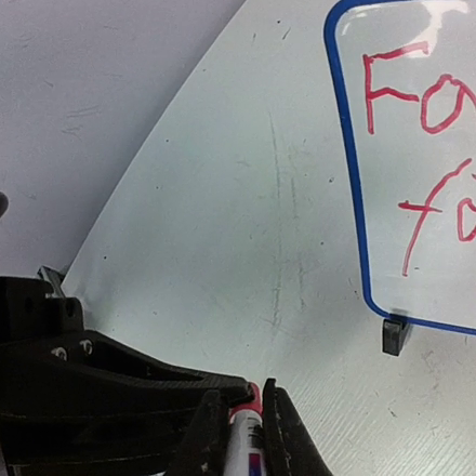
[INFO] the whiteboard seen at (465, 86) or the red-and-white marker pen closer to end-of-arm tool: The red-and-white marker pen.
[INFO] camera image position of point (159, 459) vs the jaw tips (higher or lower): Lower.
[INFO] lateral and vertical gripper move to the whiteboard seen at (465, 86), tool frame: 9.4 cm to the right, 7.9 cm up.
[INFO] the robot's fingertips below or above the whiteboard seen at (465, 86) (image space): Below.
